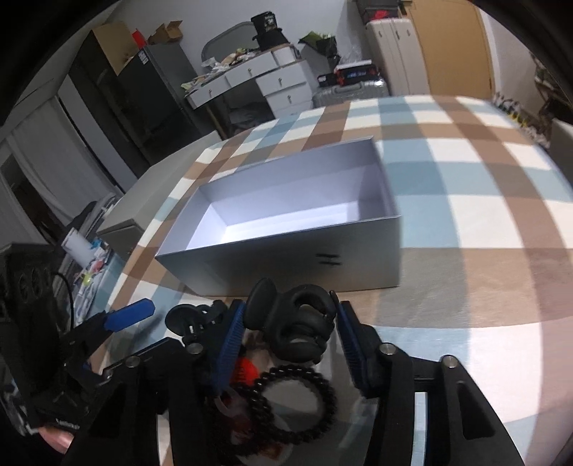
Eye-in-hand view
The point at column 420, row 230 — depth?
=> 15.6 cm
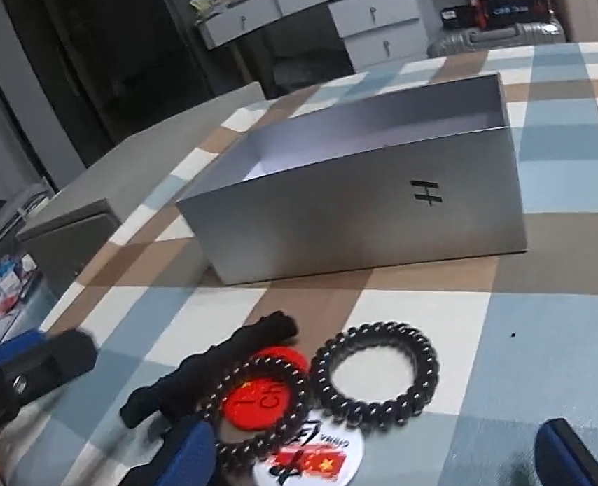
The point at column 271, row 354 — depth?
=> 17.9 cm
